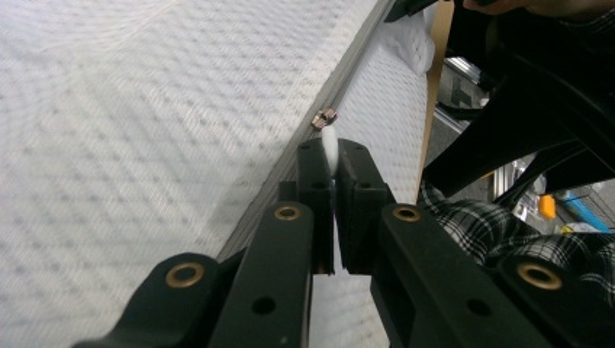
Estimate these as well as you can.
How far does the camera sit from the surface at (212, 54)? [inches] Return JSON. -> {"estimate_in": 6.6}
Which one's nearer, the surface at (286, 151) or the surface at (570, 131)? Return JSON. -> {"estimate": "surface at (286, 151)"}
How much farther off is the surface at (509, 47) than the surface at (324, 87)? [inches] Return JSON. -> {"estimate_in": 3.7}
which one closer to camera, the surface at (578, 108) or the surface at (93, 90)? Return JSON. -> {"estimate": "surface at (93, 90)"}
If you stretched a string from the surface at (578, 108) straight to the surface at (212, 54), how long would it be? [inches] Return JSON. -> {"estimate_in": 12.6}
